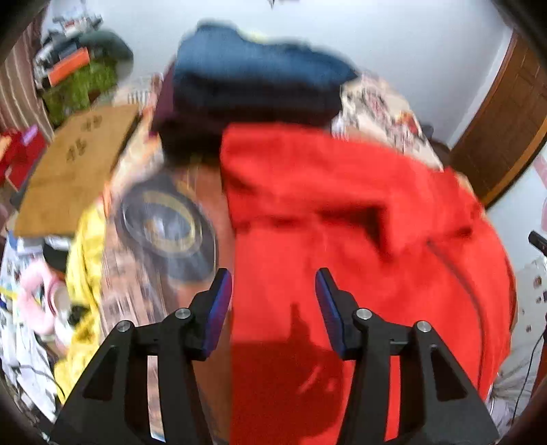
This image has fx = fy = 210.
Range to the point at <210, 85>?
approx. 18.2 cm
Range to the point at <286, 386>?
approx. 14.3 cm
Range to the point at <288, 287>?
approx. 19.7 cm
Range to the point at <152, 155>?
approx. 31.3 cm
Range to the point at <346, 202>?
approx. 23.8 cm
